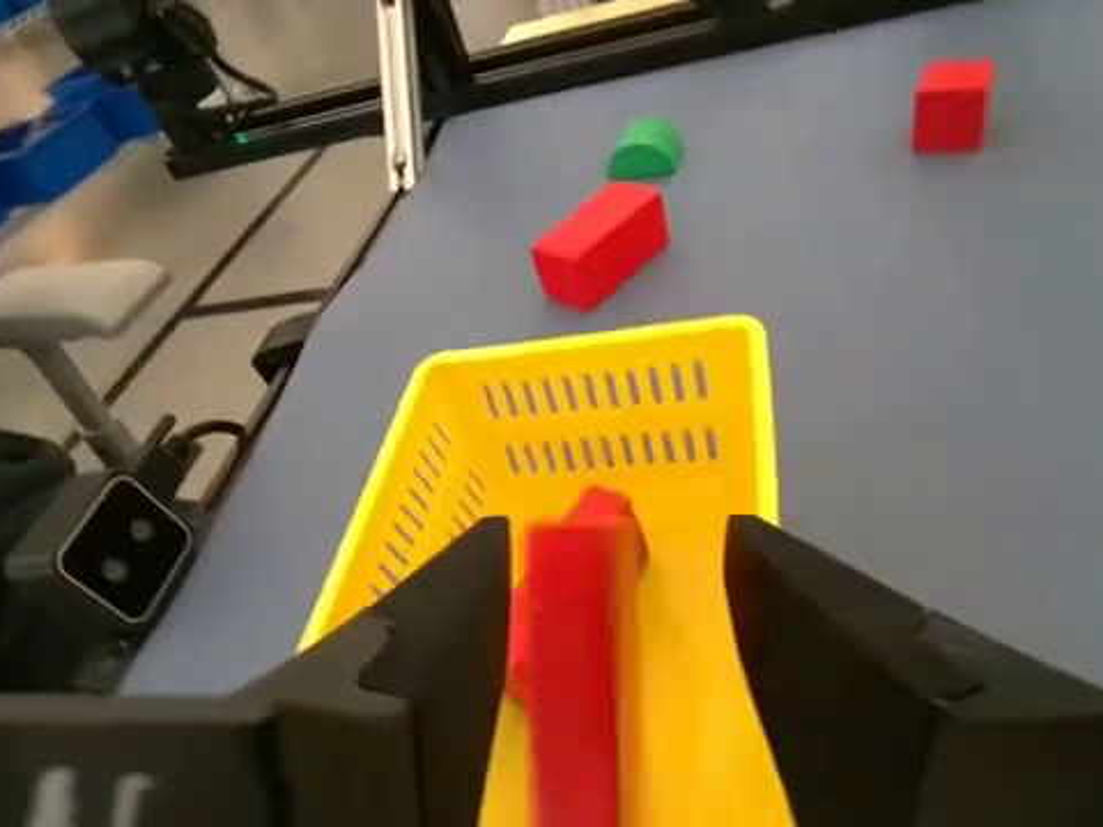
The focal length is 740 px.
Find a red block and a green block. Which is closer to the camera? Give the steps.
Red block: pixel (612, 237), depth ≈ 32.7 cm
Green block: pixel (646, 150), depth ≈ 39.7 cm
Depths: 32.7 < 39.7
Closer to the camera: red block
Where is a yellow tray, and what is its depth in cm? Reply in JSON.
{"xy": [626, 412], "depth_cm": 24.0}
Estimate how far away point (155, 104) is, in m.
0.613
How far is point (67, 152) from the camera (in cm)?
218.6
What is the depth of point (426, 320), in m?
0.373
